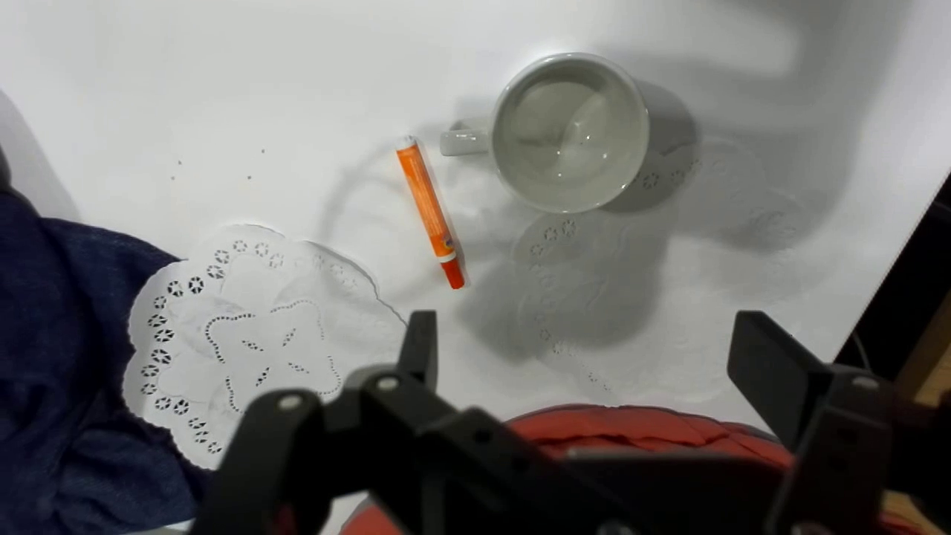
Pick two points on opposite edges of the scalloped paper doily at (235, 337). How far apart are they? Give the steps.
Real size ≈ 23.1 cm
Edge pixels: (126, 403), (357, 264)
Size in pixels = √((357 − 126)² + (403 − 264)²) = 270 px
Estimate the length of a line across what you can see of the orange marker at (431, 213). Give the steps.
Real size ≈ 13.4 cm
Edge pixels: (402, 136), (460, 288)
Size in pixels = √((460 − 402)² + (288 − 136)²) = 163 px
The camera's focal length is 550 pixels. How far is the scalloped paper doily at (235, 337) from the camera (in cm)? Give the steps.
Depth = focal length × real size / size in pixels = 550 × 23.1 / 270 = 47.1 cm
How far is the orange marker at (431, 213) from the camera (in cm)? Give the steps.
Depth = focal length × real size / size in pixels = 550 × 13.4 / 163 = 45.2 cm
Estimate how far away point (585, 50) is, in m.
0.38
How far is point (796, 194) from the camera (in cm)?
42.9
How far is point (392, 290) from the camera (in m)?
0.48
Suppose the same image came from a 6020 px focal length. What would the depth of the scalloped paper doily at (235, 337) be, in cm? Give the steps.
Depth = focal length × real size / size in pixels = 6020 × 23.1 / 270 = 515.0 cm
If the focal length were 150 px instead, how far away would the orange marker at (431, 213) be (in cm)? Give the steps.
Depth = focal length × real size / size in pixels = 150 × 13.4 / 163 = 12.3 cm
